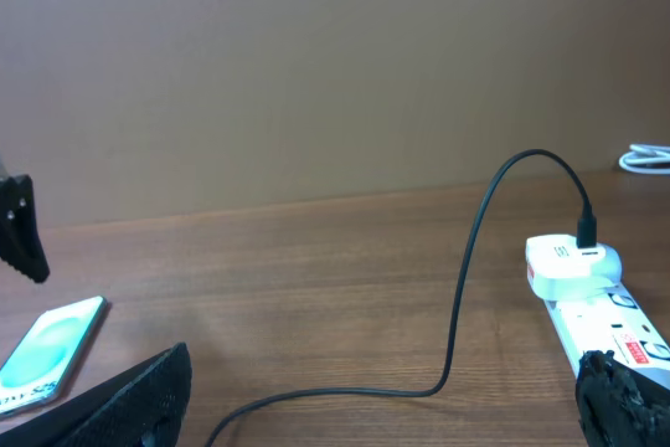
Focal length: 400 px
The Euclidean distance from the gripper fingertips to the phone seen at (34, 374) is 0.426 metres.
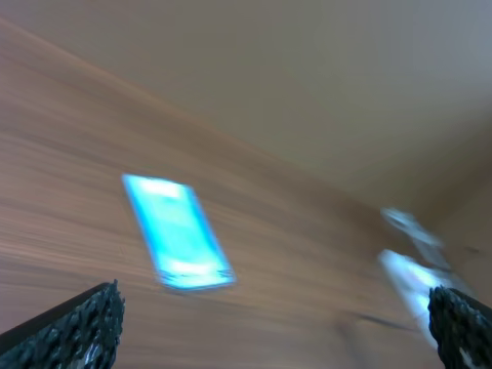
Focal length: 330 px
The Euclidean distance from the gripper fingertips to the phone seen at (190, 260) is 0.261 metres.
